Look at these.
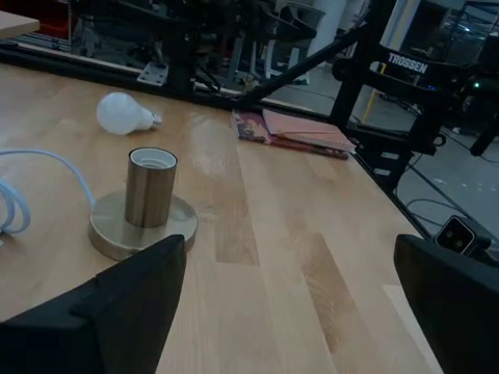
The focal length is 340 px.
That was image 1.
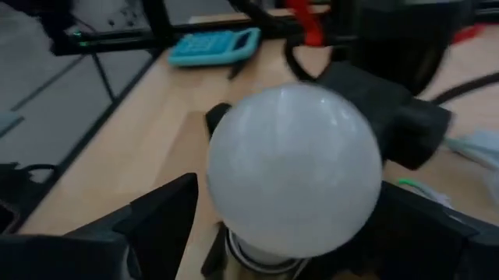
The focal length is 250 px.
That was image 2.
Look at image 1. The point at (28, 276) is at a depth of two hundred fifty-five millimetres.
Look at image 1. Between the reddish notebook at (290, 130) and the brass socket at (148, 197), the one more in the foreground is the brass socket.
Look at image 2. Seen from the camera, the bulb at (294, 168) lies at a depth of seventy-one millimetres.
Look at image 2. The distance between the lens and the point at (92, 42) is five hundred fifty millimetres.
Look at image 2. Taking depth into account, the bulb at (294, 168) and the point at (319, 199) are eleven millimetres apart.
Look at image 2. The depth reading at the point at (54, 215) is two hundred fifty-two millimetres.
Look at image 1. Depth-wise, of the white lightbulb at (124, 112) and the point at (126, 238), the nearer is the point at (126, 238).
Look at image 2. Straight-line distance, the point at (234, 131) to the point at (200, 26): five hundred twenty-two millimetres.
